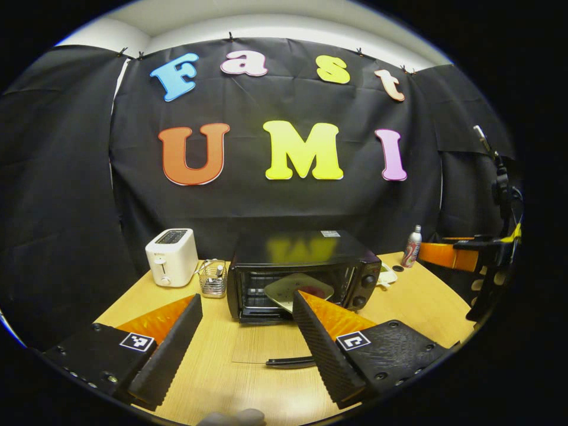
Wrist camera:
> Who's farther from the camera here, the spot at (262, 351) or the spot at (100, 184)?
the spot at (100, 184)
> What's the 3D distance the spot at (262, 351) to the spot at (383, 188)?
about 33.1 inches
> Depth estimate for the spot at (383, 188), please.
about 31.3 inches
> Judging from the image, how far is the spot at (254, 209) from the spot at (231, 238)?
about 6.3 inches
> Estimate the real-world distance between the spot at (326, 122) and the spot at (378, 177).
about 14.1 inches
> How much distance separates the camera from the spot at (378, 177)?
about 30.9 inches
> What's the camera's distance to the spot at (231, 238)?
about 28.4 inches
> I want to know how far the spot at (254, 209) is from the camera.
about 28.3 inches
